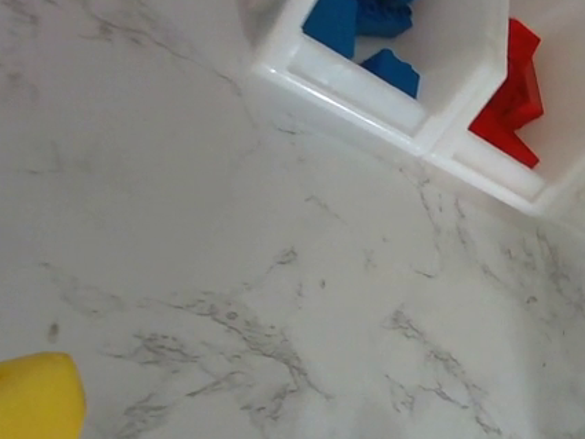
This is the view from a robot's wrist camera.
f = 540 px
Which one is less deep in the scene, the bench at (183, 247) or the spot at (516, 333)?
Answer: bench at (183, 247)
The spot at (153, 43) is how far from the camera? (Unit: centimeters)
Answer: 27.1
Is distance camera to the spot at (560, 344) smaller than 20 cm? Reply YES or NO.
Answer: NO
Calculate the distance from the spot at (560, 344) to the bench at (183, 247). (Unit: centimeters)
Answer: 32.3
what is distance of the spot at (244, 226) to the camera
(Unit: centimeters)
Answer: 27.9
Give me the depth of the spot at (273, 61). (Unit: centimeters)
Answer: 26.6
